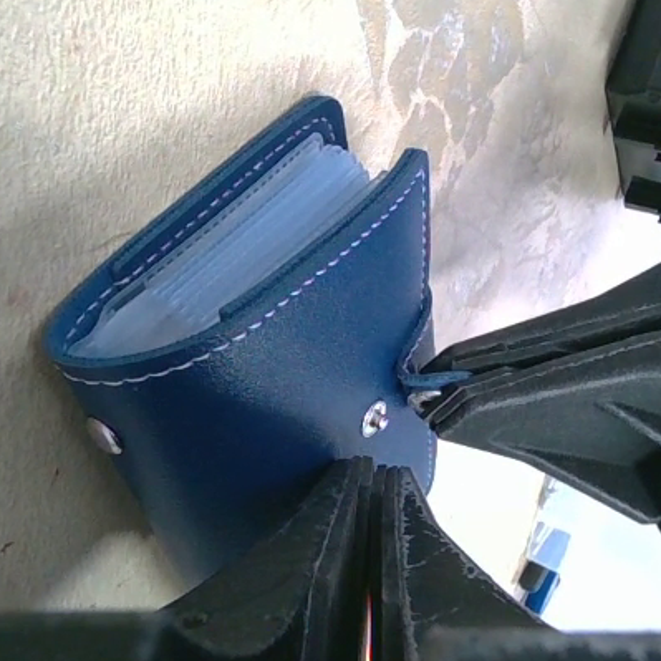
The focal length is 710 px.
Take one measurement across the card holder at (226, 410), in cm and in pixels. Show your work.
Actual size ≈ 6.8 cm
Opposite edges: (110, 451), (428, 254)
Apparent size = √((428 − 110)² + (451 − 254)²) = 374 px
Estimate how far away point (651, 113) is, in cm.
32.7
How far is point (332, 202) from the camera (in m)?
0.13
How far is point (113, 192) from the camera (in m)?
0.10
